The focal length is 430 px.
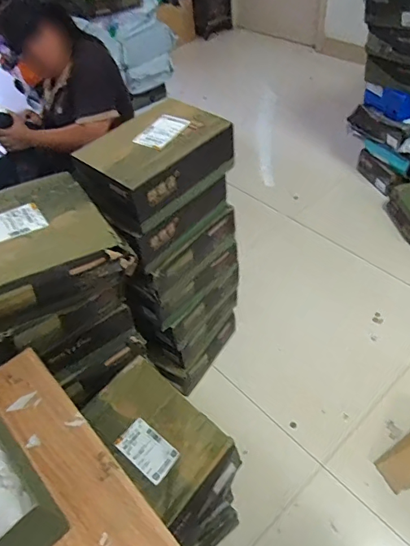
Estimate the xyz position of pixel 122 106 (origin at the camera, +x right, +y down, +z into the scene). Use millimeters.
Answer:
(-327, -661, 1721)

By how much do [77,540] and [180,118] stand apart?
0.857m

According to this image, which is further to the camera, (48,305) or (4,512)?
(48,305)

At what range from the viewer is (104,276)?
2.861 feet

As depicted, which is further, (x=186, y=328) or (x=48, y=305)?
(x=186, y=328)

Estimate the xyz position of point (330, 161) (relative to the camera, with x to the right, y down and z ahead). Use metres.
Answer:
(0.670, -0.601, 2.320)

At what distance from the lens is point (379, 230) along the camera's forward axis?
76.50 inches

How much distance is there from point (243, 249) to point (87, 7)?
4.306 ft

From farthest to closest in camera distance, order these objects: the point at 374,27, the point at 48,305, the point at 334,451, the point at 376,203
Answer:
1. the point at 376,203
2. the point at 374,27
3. the point at 334,451
4. the point at 48,305

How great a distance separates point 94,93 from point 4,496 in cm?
151.5

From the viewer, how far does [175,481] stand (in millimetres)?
853

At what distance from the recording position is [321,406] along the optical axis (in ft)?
4.638

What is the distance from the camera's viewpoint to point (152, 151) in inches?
37.25

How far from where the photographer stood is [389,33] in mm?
1653

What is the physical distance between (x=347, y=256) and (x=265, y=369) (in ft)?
2.159

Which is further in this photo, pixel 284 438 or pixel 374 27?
pixel 374 27

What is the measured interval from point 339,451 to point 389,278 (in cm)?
77.2

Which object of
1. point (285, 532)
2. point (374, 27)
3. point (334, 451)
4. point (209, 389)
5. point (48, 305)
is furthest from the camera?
point (374, 27)

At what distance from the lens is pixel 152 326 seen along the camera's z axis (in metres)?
1.272

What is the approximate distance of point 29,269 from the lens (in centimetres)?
76.9

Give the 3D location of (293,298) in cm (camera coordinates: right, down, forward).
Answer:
(35.0, 10.1, 170.4)

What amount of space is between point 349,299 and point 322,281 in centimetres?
12.7

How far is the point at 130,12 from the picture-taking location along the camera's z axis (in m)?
2.081
